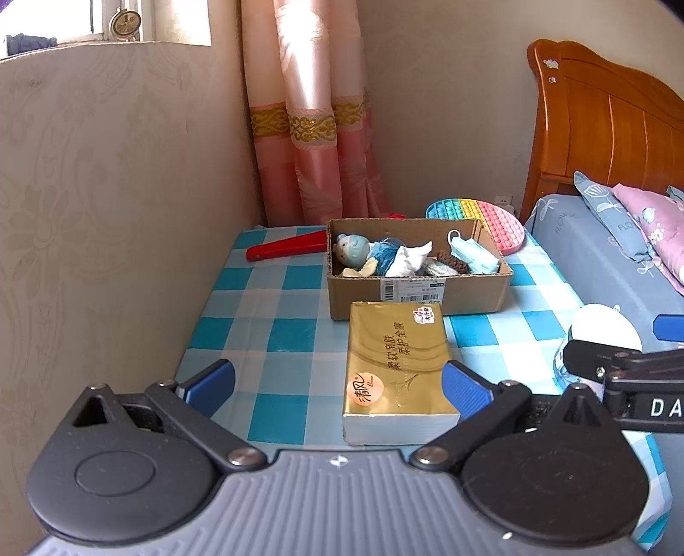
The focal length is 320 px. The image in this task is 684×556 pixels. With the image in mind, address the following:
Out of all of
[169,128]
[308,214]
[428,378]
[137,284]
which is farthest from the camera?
[308,214]

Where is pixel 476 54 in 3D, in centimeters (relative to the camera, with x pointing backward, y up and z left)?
(-83.6, 83.9, -49.5)

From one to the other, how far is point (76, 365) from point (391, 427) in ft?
0.852

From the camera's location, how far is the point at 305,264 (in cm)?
48.8

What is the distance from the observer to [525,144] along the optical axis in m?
1.030

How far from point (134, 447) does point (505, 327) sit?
15.95 inches

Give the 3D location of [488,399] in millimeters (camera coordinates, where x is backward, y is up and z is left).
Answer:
(-94, -37, -50)

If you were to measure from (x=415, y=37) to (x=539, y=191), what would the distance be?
0.714 meters

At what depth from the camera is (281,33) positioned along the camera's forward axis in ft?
1.386

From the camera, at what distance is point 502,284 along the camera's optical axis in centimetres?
35.1

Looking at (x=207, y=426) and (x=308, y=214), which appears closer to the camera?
(x=207, y=426)

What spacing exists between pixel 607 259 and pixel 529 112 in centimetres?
67.2

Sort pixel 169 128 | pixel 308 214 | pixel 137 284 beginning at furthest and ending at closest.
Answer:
1. pixel 308 214
2. pixel 169 128
3. pixel 137 284

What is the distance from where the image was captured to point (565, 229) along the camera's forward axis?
2.706ft

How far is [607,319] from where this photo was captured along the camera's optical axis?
0.868ft

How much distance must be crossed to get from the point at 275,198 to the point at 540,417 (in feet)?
2.236

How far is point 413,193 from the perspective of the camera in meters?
1.218

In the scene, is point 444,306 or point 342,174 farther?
point 342,174

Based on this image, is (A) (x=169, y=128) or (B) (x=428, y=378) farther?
(A) (x=169, y=128)

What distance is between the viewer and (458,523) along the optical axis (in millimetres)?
40

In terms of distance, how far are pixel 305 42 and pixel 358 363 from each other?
0.498 m

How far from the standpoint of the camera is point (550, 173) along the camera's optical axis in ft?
3.010

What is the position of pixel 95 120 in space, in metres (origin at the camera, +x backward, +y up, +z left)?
(-0.183, 0.142, 0.207)
